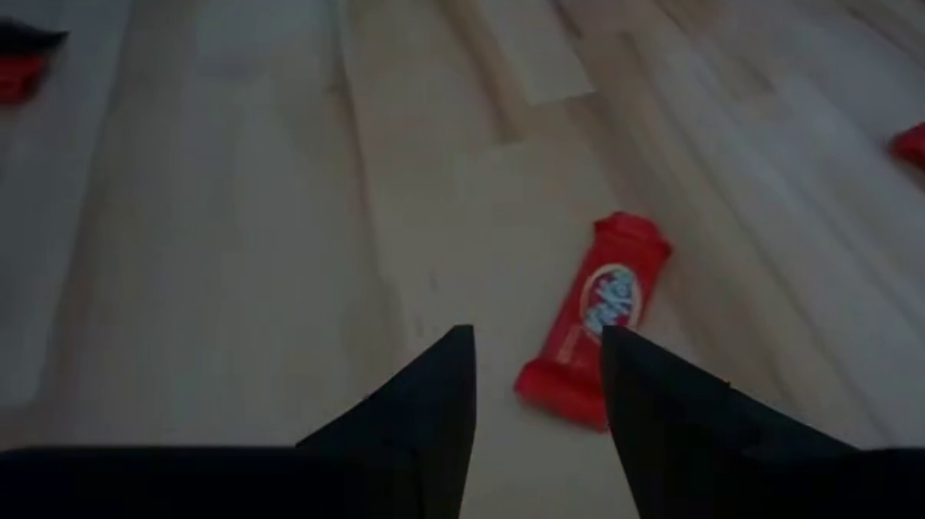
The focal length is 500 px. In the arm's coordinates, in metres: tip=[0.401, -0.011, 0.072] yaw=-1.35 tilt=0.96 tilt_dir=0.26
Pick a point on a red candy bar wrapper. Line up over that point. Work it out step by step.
Red candy bar wrapper: pixel (558, 383)
Spot straight below the gripper: (540, 444)
Offset right in the picture ≈ 0.007 m
Offset up in the picture ≈ 0.019 m
Picture right, in the arm's axes = (cos(yaw), sin(yaw)) = (cos(-1.35), sin(-1.35)) = (0.219, -0.976)
Picture up, in the arm's axes = (-sin(yaw), cos(yaw)) = (0.976, 0.219)
Move = offset right × picture right + offset up × picture up = 0.007 × (0.219, -0.976) + 0.019 × (0.976, 0.219) = (0.020, -0.003) m
Goal = tip + move = (0.401, -0.011) + (0.020, -0.003) = (0.421, -0.014) m
Length of the move = √(0.020² + (-0.003)²) = 0.02022 m
Lined up before moving (within 0.02 m)? 0.02022 ≥ 0.02, so no
